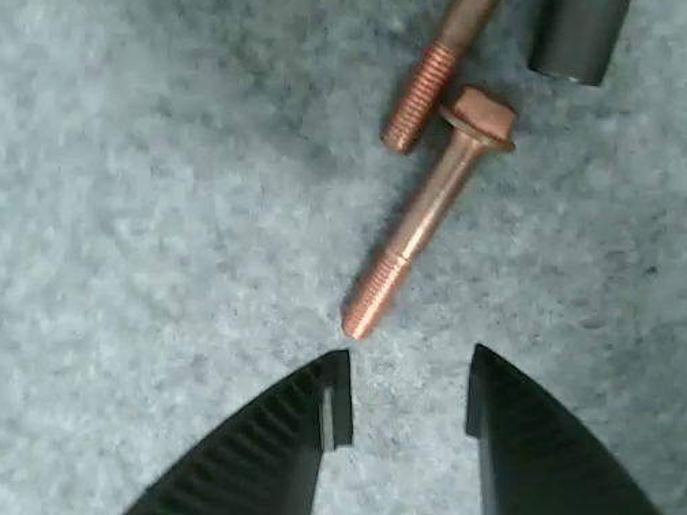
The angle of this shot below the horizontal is 68°.
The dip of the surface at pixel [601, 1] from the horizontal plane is 4°.
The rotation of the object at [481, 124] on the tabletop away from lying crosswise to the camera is 68°.
